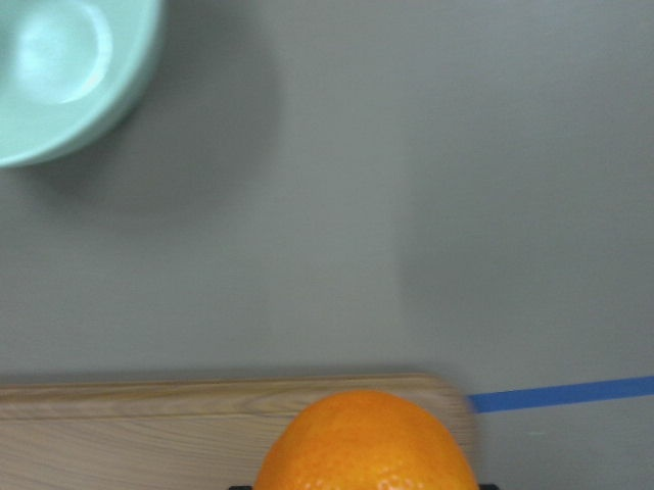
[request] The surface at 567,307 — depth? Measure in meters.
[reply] 0.245 meters
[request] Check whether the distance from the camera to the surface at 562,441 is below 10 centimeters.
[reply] No
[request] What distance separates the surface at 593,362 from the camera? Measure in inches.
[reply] 9.6 inches
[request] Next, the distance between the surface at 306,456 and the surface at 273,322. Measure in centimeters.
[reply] 10.9 centimeters
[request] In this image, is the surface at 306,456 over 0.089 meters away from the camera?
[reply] Yes
